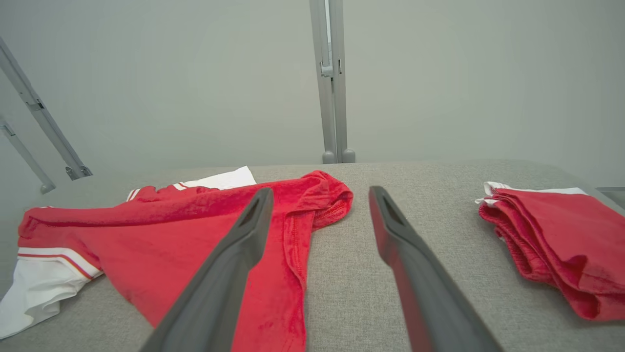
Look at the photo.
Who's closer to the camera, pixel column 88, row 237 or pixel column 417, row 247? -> pixel column 417, row 247
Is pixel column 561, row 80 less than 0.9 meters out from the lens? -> Yes.
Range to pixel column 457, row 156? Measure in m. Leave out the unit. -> 0.599
